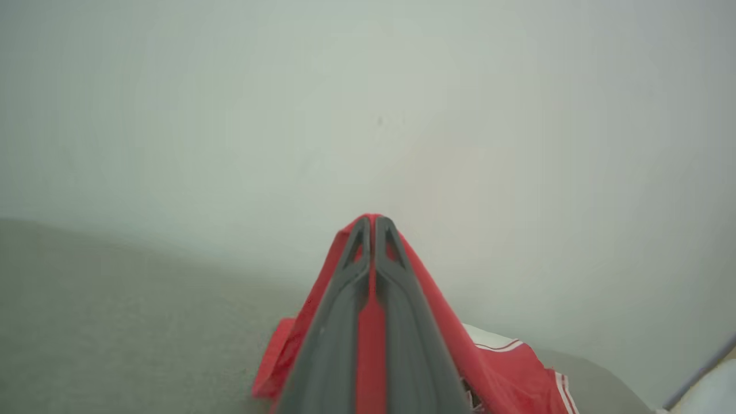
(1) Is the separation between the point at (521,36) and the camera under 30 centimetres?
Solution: No.
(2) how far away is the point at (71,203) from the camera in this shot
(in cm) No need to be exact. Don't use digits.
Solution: Forty-one centimetres.
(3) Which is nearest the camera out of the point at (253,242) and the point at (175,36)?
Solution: The point at (175,36).
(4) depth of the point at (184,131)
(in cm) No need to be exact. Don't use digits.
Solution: Forty centimetres.
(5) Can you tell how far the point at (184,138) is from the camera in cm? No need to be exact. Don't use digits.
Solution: Forty-one centimetres.
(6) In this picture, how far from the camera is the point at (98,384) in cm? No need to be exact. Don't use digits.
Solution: Seventeen centimetres.
